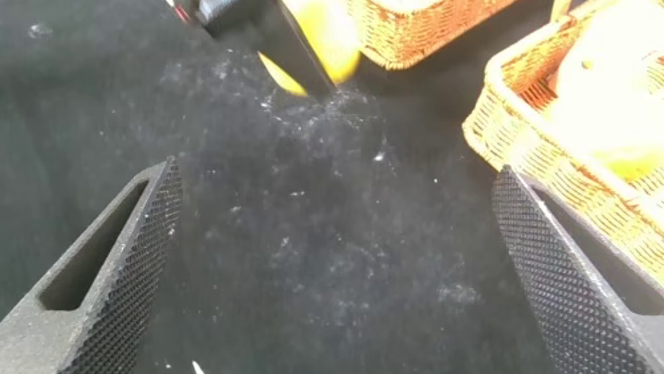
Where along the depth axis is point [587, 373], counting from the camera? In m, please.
0.084 m
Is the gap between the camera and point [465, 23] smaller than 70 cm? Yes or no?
yes
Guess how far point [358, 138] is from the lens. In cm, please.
37.4 cm
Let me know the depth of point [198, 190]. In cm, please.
34.8 cm
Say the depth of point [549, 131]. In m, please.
0.296 m
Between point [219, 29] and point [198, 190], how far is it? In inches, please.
6.0 in
